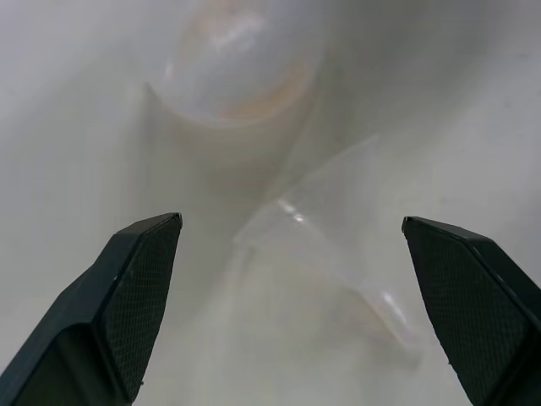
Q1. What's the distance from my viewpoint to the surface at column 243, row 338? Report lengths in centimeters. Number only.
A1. 14.4

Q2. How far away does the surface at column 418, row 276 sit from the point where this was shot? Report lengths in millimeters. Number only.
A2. 93

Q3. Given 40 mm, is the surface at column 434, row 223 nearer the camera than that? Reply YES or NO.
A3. NO

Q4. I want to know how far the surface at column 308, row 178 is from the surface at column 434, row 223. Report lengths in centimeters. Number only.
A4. 7.4

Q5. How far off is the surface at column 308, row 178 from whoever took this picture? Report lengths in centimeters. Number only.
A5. 15.8

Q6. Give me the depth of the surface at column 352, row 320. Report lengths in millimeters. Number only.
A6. 138

